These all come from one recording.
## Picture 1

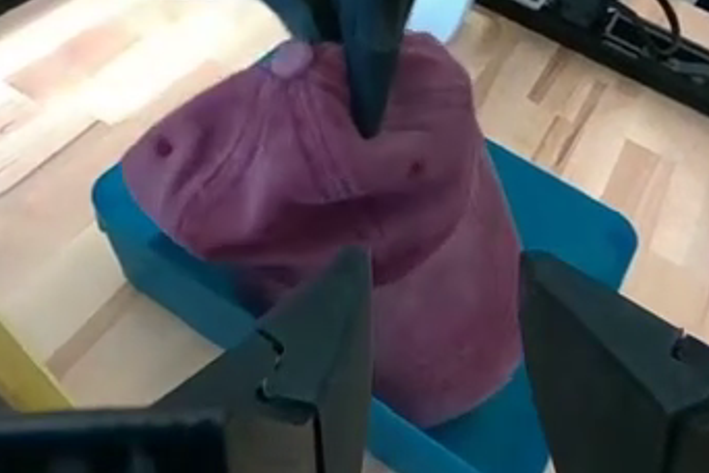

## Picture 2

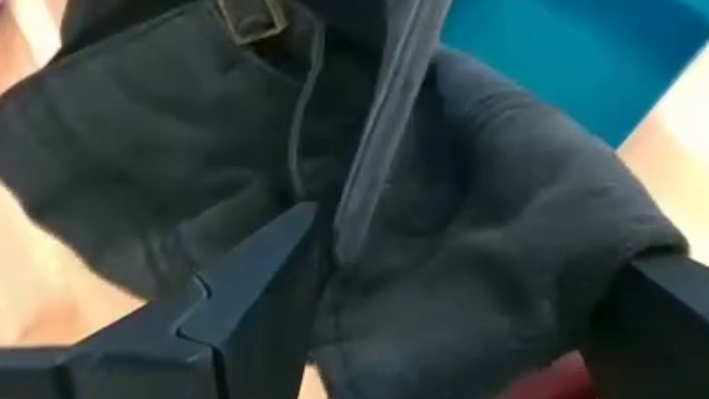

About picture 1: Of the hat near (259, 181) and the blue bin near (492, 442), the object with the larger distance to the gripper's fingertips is the blue bin.
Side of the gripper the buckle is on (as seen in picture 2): left
